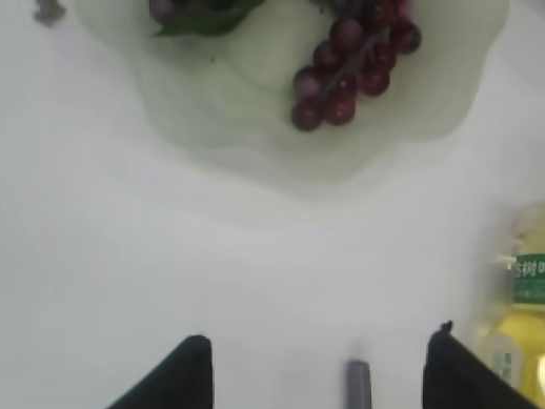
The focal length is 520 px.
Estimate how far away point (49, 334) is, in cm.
26.8
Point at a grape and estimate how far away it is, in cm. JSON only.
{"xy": [347, 36], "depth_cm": 28.0}
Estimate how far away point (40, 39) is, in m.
0.287
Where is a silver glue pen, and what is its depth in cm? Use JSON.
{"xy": [359, 393], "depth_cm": 27.4}
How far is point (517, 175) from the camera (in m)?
0.315
